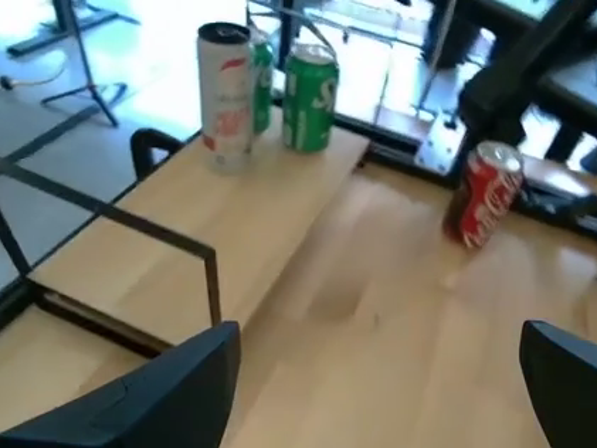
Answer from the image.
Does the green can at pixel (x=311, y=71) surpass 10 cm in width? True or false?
False
